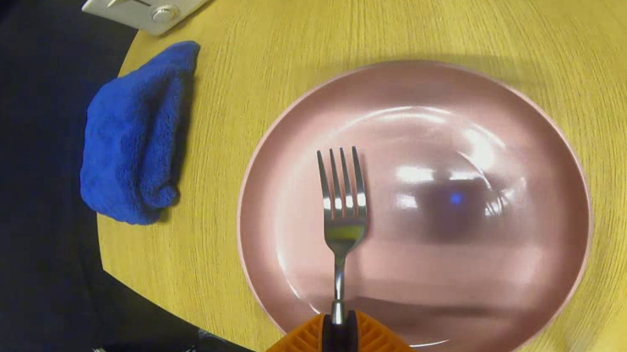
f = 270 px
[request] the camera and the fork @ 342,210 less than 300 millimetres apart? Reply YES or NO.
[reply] YES
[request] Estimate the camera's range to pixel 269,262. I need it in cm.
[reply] 17.2 centimetres
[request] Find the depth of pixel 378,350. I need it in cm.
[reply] 8.8 centimetres
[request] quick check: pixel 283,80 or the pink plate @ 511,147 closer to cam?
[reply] the pink plate @ 511,147
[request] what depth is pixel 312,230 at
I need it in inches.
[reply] 6.7 inches
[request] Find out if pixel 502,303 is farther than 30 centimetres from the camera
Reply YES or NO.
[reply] NO
